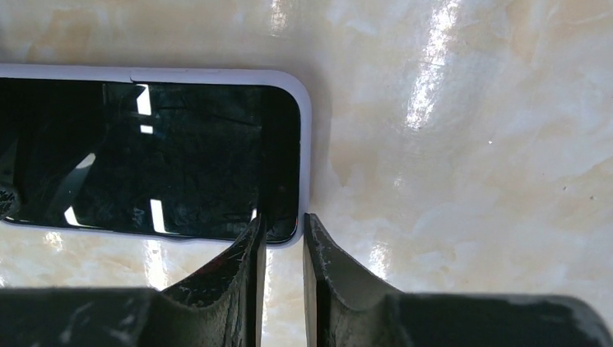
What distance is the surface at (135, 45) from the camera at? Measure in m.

About 0.128 m.

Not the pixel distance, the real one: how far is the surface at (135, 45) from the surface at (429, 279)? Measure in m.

About 0.163 m.

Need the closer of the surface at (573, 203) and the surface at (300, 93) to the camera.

The surface at (300, 93).

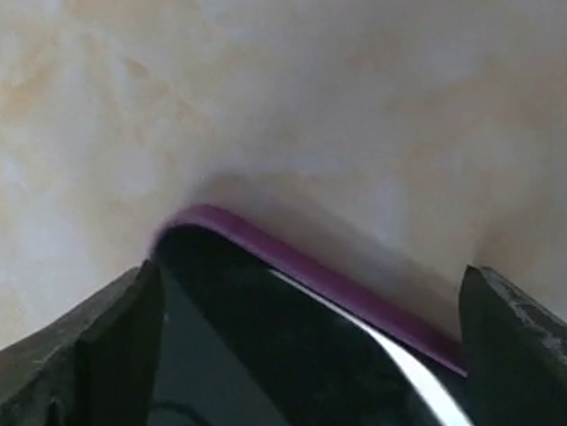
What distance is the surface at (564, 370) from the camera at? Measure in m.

About 0.092 m.

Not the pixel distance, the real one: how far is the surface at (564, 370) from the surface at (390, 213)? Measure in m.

About 0.065 m.

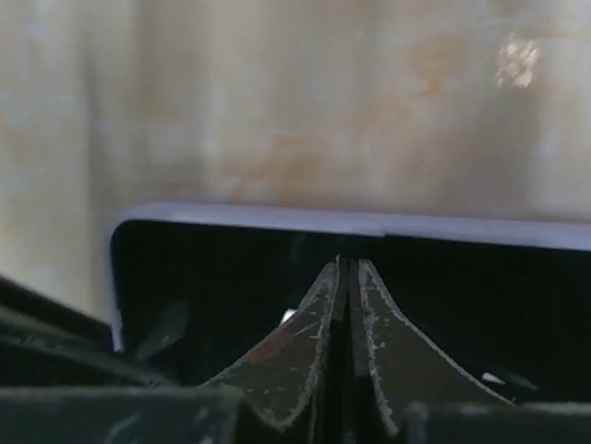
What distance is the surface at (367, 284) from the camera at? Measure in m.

About 0.123 m.

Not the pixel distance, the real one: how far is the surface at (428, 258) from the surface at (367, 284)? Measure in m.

About 0.028 m.

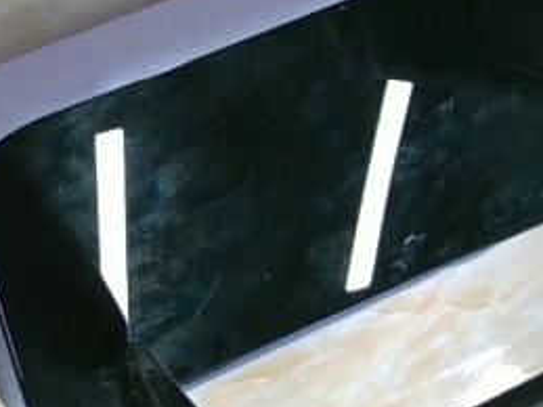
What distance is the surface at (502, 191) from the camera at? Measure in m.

About 0.182 m.

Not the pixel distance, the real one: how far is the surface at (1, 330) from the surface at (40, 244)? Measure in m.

About 0.016 m.

